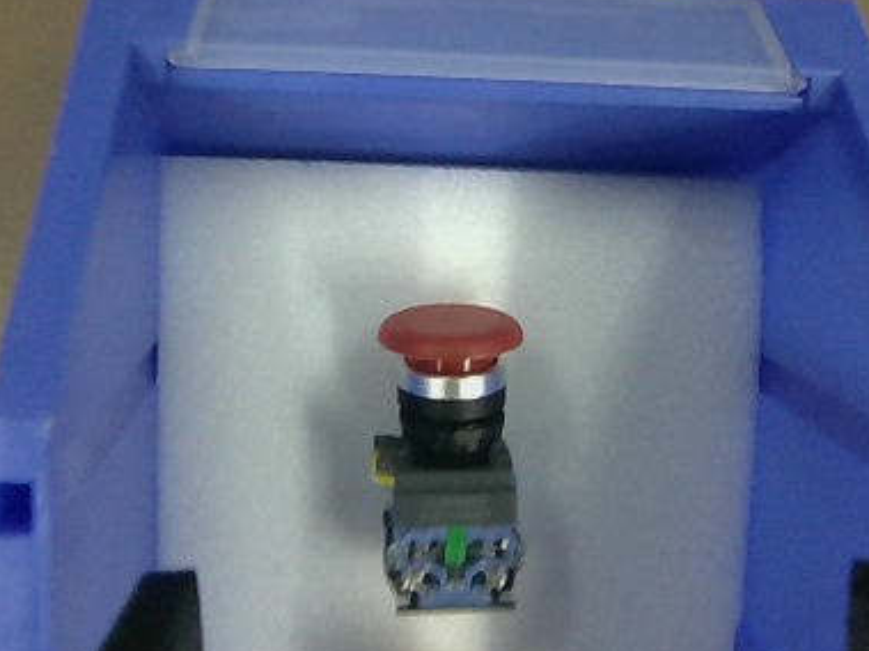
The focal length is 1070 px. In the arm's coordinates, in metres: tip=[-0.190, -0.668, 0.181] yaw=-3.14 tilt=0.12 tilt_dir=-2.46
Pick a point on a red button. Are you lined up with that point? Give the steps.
Red button: at (448, 445)
Where the gripper would land: (445, 418)
Offset right in the picture ≈ 0.000 m
Offset up in the picture ≈ -0.008 m
Picture right, in the arm's axes = (cos(yaw), sin(yaw)) = (cos(-3.14), sin(-3.14)) = (-1.000, -0.002)
Picture up, in the arm's axes = (-sin(yaw), cos(yaw)) = (0.002, -1.000)
Move = offset right × picture right + offset up × picture up = 0.000 × (-1.000, -0.002) + (-0.008) × (0.002, -1.000) = (0.000, 0.008) m
Target = tip + move = (-0.190, -0.668) + (0.000, 0.008) = (-0.190, -0.660) m
Distance to move = √(0.000² + 0.008²) = 0.008 m
Lined up (within 0.02 m)? 0.008 < 0.02, so yes
